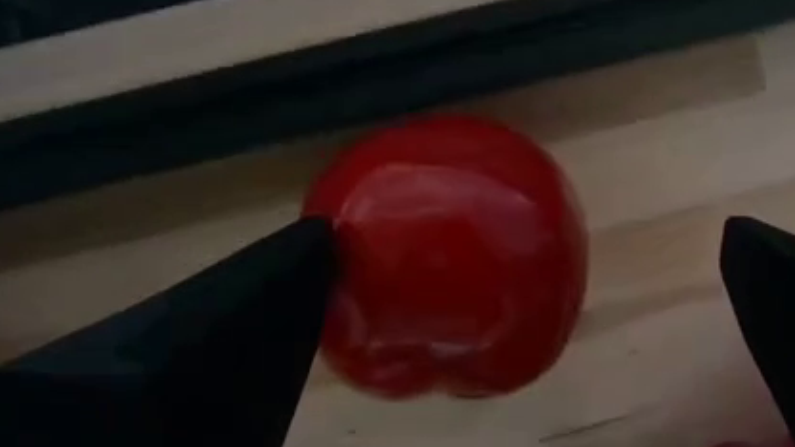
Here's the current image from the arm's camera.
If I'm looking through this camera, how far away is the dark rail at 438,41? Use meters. 0.15 meters.
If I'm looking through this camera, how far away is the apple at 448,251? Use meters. 0.10 meters.
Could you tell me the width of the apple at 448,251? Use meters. 0.04 meters.
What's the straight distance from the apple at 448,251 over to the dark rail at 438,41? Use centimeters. 6 centimeters.
